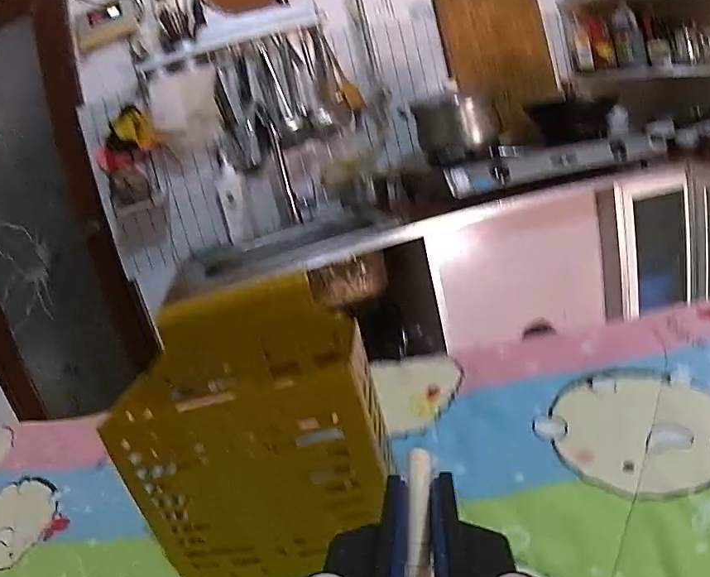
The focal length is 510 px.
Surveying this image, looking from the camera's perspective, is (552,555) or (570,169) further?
(570,169)

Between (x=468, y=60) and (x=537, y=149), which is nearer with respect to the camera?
(x=537, y=149)

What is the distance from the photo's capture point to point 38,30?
1.28m

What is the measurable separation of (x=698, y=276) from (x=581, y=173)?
0.55m

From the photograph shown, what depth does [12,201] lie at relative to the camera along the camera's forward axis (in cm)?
141.0

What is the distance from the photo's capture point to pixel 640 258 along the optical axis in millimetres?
1346

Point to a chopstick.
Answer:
(419,524)

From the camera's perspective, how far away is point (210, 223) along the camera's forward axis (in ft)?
5.18

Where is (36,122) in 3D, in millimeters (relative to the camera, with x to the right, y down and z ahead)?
(-1044, -569, 1368)

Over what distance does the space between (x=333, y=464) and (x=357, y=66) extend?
153.3 cm

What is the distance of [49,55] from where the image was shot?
1316 millimetres

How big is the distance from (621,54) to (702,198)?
71.0 cm

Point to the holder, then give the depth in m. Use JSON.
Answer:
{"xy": [249, 449], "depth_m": 0.248}

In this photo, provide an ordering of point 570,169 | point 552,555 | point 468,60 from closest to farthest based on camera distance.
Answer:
1. point 552,555
2. point 570,169
3. point 468,60

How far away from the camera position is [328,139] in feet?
5.12

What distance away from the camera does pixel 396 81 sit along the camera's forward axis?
1595mm

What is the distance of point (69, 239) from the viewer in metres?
1.49

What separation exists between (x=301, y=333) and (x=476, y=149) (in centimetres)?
113.8

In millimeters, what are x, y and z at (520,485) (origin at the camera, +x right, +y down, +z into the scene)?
(105, 124, 295)
